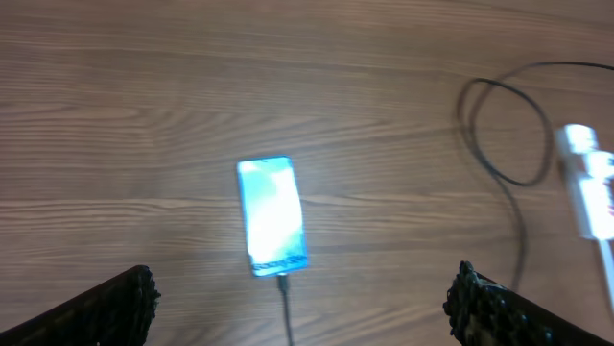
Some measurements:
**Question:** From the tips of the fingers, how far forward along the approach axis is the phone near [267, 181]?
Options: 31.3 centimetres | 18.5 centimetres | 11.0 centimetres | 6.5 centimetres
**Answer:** 31.3 centimetres

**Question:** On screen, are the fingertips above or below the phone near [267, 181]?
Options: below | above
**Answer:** below

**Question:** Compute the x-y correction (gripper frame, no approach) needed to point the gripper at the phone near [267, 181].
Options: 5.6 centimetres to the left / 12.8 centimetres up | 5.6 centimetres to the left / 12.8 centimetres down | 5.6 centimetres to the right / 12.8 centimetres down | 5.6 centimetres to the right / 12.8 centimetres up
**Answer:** 5.6 centimetres to the left / 12.8 centimetres down

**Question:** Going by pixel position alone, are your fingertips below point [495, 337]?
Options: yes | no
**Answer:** no

